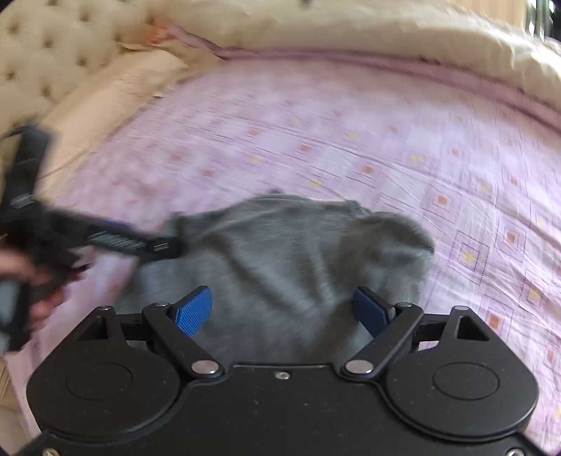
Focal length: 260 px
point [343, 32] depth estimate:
14.8 in
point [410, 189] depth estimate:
8.9 in
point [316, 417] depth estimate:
1.7 in
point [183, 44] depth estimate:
21.7 in
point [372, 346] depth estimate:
2.6 in
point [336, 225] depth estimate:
7.5 in
